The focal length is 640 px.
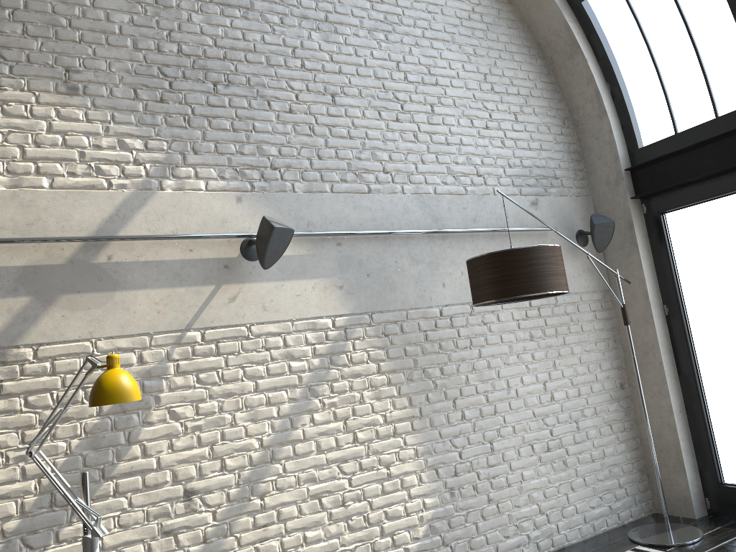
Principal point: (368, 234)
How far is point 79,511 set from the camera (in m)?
2.56

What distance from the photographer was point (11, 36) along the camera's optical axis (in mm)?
3358

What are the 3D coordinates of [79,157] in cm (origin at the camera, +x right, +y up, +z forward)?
(-154, 41, 339)

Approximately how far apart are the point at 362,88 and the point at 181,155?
1392 millimetres

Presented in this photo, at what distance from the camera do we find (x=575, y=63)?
5246mm

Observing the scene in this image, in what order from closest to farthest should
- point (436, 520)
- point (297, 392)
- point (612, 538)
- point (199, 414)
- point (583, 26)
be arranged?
point (199, 414) → point (297, 392) → point (436, 520) → point (612, 538) → point (583, 26)

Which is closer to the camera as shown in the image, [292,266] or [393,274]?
[292,266]

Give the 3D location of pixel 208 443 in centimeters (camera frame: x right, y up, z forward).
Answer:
(-85, -111, 338)

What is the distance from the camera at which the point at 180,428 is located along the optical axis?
3.33 metres

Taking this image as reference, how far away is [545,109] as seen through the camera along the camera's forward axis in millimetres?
5287

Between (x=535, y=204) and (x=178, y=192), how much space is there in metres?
2.75

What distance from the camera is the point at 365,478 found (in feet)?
12.4

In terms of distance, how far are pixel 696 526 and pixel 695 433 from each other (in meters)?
0.64

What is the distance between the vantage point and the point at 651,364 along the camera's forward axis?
487cm

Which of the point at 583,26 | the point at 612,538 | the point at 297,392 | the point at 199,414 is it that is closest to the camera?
the point at 199,414

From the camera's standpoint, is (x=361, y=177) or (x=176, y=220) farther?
(x=361, y=177)

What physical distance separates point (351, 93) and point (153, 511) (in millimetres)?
2795

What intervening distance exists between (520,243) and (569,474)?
1.69m

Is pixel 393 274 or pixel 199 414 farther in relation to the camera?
pixel 393 274

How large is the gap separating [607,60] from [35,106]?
4165 millimetres

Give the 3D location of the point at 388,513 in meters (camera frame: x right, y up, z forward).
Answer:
(0.12, -1.66, 3.79)

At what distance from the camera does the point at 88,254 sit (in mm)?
3299

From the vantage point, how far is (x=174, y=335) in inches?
135
